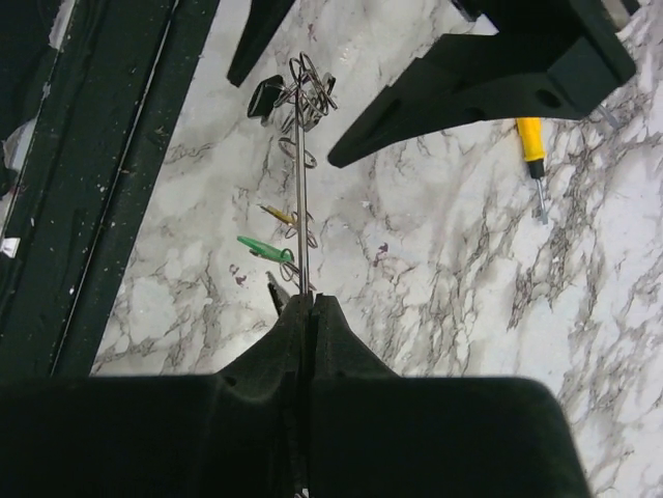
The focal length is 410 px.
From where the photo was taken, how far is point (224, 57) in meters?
0.331

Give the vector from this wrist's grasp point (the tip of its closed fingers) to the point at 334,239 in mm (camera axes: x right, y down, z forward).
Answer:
(5, -31, 227)

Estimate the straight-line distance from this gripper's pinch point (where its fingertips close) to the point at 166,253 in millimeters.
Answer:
240

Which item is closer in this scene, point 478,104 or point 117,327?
point 478,104

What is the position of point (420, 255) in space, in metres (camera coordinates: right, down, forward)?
(0.083, 0.004, 0.398)

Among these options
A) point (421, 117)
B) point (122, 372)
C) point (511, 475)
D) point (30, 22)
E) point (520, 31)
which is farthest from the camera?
point (122, 372)

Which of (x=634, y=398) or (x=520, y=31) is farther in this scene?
(x=634, y=398)

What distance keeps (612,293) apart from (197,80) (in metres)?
0.487

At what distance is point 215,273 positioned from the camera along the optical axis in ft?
1.170

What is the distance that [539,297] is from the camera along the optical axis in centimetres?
43.7

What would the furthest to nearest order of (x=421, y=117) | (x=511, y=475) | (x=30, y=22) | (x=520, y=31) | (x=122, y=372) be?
(x=122, y=372) > (x=30, y=22) > (x=421, y=117) > (x=520, y=31) > (x=511, y=475)

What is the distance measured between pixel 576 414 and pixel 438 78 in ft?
1.583

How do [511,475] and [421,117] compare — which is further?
[421,117]

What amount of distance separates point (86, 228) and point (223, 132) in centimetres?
13.8

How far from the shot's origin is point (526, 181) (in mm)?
411

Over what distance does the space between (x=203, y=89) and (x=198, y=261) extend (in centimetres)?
14.4

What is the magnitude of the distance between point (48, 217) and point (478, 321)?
0.406m

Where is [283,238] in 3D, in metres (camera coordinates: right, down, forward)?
(-0.046, -0.012, 0.365)

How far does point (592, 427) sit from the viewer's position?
1.593 feet

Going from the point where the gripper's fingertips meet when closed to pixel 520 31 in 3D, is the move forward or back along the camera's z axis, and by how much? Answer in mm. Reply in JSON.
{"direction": "back", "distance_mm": 21}

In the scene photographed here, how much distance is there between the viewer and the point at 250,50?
15.9 cm

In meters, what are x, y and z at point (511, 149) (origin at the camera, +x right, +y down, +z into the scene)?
(0.176, -0.101, 0.402)

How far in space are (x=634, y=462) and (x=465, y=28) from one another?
1.830 feet

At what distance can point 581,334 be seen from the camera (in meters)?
0.459

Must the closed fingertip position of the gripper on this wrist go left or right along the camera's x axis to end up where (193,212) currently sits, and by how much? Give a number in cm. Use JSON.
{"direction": "left", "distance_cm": 11.4}

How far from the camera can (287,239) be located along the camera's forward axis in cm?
36.7

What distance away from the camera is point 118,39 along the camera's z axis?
313mm
